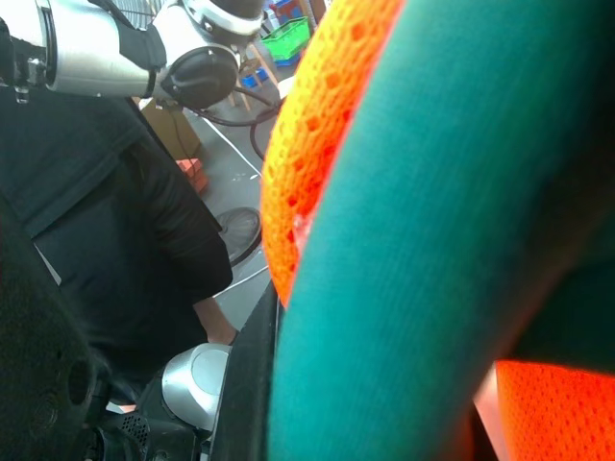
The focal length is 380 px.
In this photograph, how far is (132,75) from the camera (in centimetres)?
30.6

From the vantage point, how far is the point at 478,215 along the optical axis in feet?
0.17

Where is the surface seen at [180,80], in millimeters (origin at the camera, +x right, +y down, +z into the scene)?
(-104, -128, 322)

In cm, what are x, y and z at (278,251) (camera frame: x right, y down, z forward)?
(-0.5, 0.4, 7.6)

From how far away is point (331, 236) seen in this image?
5.8 centimetres

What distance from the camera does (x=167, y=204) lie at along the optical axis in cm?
78.8

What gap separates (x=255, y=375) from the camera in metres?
0.07

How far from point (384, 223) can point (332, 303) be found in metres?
0.01

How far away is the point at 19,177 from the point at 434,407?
62.9 cm

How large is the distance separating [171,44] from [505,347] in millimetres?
339

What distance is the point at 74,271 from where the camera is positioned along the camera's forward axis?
0.59m

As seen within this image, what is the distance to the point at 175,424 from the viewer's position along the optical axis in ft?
1.23

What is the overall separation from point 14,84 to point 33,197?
0.34 m

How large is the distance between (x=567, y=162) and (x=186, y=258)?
0.85 m

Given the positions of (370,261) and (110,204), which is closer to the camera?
(370,261)

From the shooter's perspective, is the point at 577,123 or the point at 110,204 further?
the point at 110,204

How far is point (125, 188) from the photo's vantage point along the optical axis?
0.66 metres

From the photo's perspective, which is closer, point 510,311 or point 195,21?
point 510,311

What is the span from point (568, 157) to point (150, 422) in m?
0.40

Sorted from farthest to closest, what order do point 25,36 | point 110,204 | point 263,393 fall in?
point 110,204 → point 25,36 → point 263,393

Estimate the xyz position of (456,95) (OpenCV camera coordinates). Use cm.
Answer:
(2.0, -1.7, 4.8)

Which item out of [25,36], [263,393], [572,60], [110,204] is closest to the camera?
[572,60]

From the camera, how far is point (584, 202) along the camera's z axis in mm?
53
